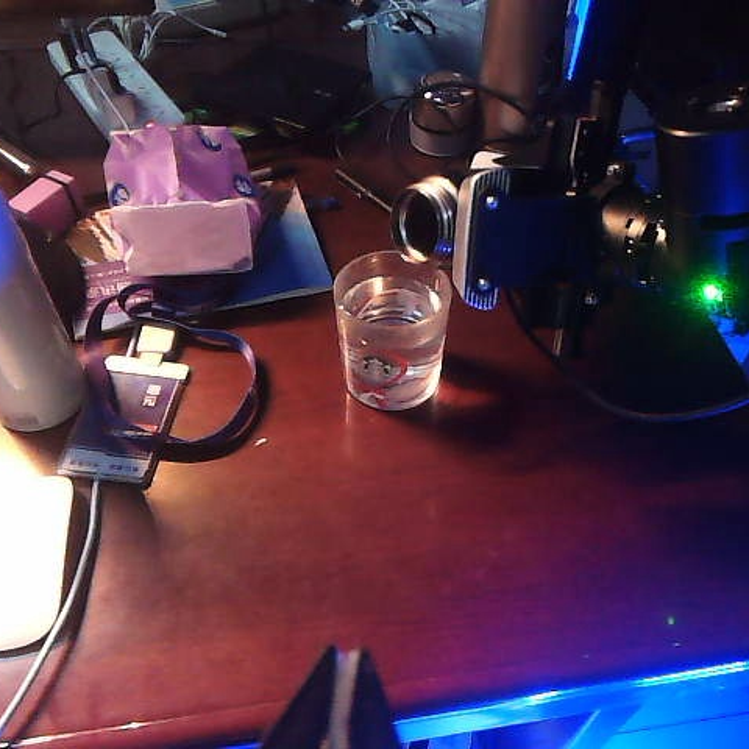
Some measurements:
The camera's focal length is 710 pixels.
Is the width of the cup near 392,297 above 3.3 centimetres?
yes
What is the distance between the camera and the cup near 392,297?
Depth: 49.1 centimetres.
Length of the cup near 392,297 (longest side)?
Estimated 11.2 centimetres.
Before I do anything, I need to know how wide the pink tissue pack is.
Somewhere near 12.0 centimetres.
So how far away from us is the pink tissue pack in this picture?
53.4 centimetres from the camera.
